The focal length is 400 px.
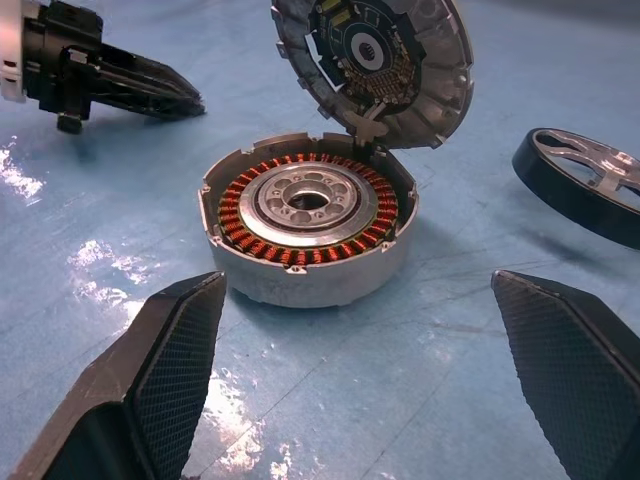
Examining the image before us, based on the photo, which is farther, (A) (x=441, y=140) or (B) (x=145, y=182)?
(B) (x=145, y=182)

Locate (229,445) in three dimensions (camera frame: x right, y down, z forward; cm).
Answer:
(-3.0, 6.9, 13.3)

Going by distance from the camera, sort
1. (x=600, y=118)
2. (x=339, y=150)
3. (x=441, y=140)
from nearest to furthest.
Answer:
1. (x=441, y=140)
2. (x=339, y=150)
3. (x=600, y=118)

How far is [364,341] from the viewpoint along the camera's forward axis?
160 millimetres

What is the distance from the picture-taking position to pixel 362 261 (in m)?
0.146

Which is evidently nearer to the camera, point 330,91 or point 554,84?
point 330,91

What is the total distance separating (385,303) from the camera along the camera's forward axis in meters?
0.172

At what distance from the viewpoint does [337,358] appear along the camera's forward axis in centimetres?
15.5

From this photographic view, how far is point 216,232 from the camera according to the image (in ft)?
0.546

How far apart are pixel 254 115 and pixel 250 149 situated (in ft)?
0.341

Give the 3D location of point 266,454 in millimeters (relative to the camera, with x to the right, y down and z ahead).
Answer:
(-17, 71, 131)

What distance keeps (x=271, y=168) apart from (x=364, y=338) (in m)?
0.094

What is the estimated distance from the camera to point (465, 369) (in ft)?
0.491

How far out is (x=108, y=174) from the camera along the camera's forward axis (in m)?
0.243

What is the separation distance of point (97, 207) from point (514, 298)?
0.708 feet

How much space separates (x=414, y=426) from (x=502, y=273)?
0.070 metres

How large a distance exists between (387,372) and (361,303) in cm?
3.3

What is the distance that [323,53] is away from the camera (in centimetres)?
17.7

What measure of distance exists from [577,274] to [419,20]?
0.133 m

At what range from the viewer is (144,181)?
0.237 metres

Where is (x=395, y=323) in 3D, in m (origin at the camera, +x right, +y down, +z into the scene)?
(0.033, 0.035, 0.165)

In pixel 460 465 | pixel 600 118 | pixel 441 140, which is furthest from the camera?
pixel 600 118

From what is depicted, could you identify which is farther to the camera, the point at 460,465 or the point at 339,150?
the point at 339,150
